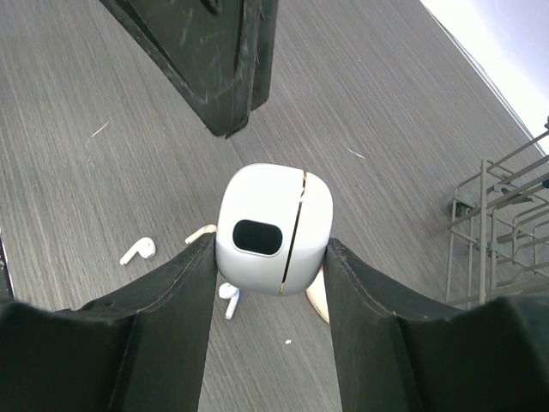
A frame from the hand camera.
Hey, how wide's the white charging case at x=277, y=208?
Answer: I'd estimate 4.3 centimeters.
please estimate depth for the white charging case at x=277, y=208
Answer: It's roughly 12.5 centimeters from the lens.
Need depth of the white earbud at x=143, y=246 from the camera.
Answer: Maybe 29.3 centimeters.
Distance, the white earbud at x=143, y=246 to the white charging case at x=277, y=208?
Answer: Best guess: 20.8 centimeters.
